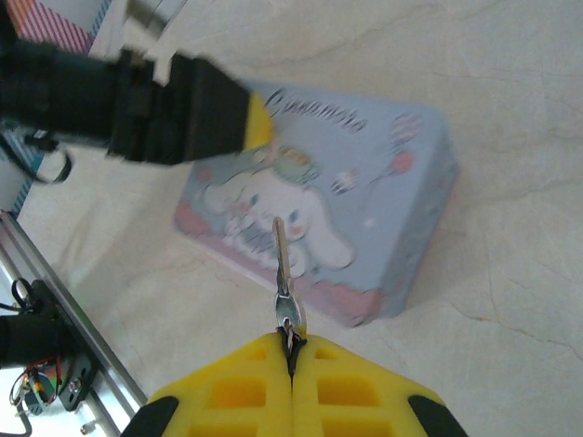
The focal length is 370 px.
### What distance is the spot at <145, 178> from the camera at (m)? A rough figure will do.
0.44

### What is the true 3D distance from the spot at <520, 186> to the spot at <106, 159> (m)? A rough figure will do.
0.48

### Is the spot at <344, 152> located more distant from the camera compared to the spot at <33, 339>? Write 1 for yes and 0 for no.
0

